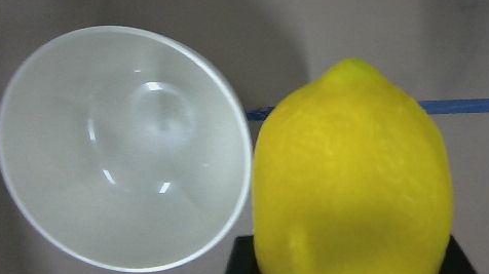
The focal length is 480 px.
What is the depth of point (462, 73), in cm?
32.9
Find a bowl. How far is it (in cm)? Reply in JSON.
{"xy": [125, 150], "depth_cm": 35.1}
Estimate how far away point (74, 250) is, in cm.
29.5
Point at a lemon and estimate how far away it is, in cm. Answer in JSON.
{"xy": [353, 200], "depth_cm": 12.9}
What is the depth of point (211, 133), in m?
0.337
